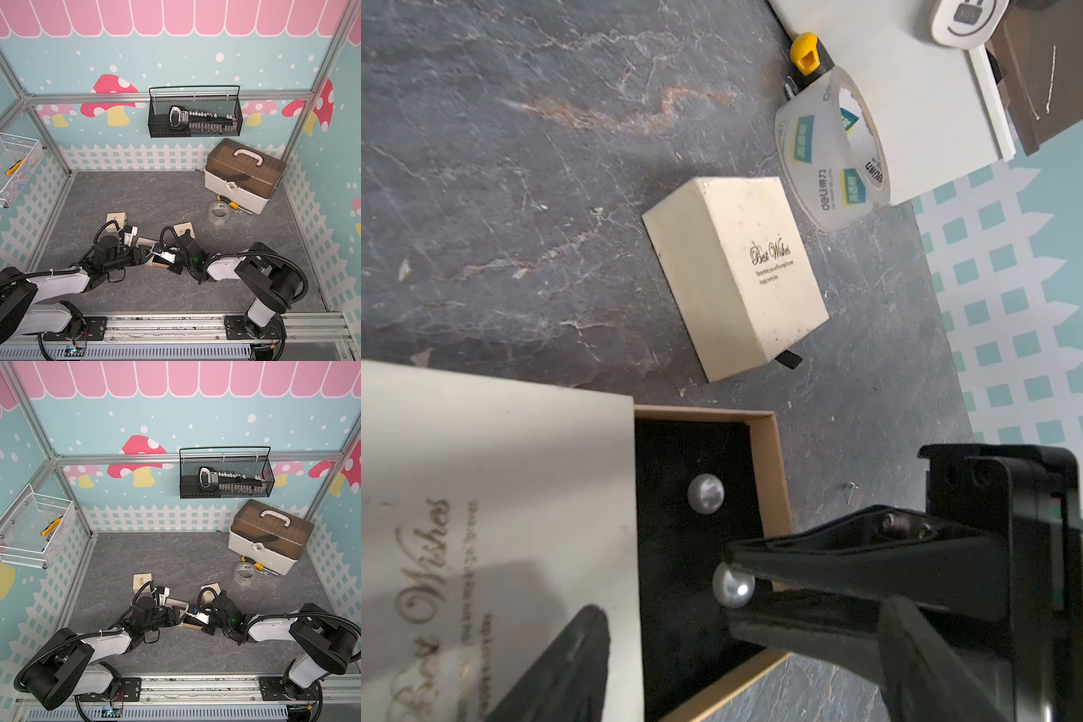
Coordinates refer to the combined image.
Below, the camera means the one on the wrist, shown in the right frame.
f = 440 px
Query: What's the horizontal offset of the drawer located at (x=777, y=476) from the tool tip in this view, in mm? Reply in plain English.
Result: To be in line with the drawer located at (x=777, y=476), the fingertips should slide 16 millimeters right.
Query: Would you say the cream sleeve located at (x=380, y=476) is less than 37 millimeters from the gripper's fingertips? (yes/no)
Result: no
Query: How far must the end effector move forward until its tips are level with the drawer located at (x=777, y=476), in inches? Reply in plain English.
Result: To be level with the drawer located at (x=777, y=476), the gripper must still advance 3.5 inches.
